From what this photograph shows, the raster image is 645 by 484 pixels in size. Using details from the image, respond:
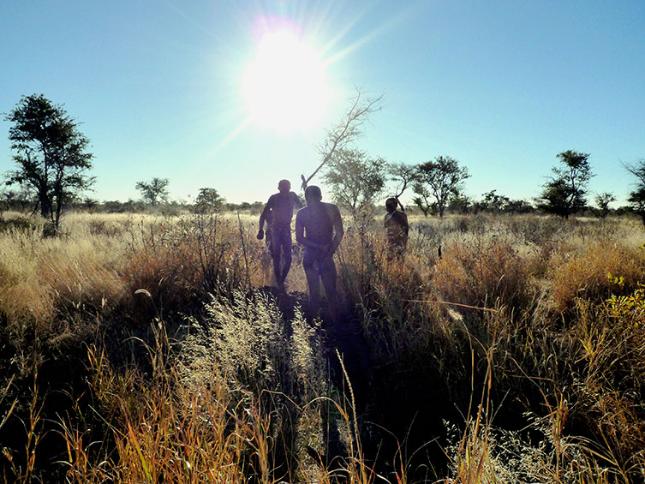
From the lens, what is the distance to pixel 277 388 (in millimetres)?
2456

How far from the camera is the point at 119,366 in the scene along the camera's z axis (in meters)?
2.83

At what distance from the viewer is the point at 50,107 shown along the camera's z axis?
15807mm

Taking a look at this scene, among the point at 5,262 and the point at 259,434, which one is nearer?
the point at 259,434

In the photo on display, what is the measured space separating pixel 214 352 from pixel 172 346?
1419mm

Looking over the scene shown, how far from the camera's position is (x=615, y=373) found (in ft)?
8.20

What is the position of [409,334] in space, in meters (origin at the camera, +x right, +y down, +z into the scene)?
(0.90, 0.95, 3.23)

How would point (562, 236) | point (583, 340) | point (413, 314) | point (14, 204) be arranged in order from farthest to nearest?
point (14, 204), point (562, 236), point (413, 314), point (583, 340)

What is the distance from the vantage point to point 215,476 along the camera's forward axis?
51.7 inches

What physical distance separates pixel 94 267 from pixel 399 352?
15.9 feet

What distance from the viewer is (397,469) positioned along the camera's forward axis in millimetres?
2091

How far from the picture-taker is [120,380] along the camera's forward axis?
2319mm

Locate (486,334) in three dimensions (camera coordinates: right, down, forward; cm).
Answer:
(158, 89, 304)

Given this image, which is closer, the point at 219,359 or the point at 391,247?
the point at 219,359

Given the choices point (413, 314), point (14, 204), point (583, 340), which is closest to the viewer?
point (583, 340)

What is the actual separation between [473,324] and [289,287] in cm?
325

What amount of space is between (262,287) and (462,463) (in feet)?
14.3

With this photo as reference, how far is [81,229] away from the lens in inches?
503

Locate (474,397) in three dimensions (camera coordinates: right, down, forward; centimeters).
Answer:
(123, 126, 255)

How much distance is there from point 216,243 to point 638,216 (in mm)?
34309

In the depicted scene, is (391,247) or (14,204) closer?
(391,247)

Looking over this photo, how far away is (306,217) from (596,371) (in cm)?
337

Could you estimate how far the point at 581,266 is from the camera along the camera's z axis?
4269mm
